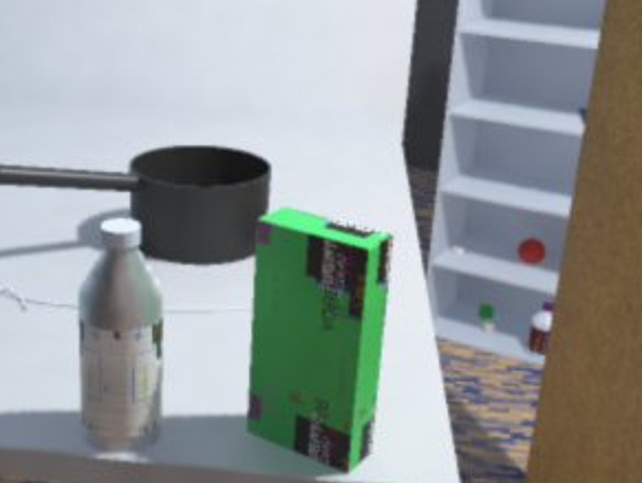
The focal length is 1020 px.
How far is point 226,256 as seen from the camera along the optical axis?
46.38 inches

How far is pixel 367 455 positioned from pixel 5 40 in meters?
1.250

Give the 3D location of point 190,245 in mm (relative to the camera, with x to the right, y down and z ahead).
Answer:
(-148, 5, 1162)

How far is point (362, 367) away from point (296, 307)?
0.067 metres

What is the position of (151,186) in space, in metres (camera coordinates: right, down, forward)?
(-0.192, -0.063, 1.150)

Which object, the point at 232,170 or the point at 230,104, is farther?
the point at 230,104

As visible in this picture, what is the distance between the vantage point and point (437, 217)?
2.594 meters

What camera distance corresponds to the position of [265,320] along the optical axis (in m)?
0.805

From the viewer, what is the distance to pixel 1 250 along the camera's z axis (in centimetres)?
117.1

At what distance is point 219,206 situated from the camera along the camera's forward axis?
114.9cm

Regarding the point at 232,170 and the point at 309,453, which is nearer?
the point at 309,453

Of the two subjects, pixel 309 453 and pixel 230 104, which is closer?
pixel 309 453

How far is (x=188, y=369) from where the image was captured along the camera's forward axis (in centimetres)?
94.1

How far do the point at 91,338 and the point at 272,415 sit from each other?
6.38 inches

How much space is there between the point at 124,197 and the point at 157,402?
1.993ft

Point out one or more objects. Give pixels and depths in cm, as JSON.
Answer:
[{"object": "pot", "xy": [177, 210], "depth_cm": 114.7}, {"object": "bottle", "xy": [120, 345], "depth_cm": 76.8}, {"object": "box", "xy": [316, 336], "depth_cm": 78.4}]

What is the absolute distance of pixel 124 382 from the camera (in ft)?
2.562

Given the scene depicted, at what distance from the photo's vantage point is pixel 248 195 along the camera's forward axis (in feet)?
3.825
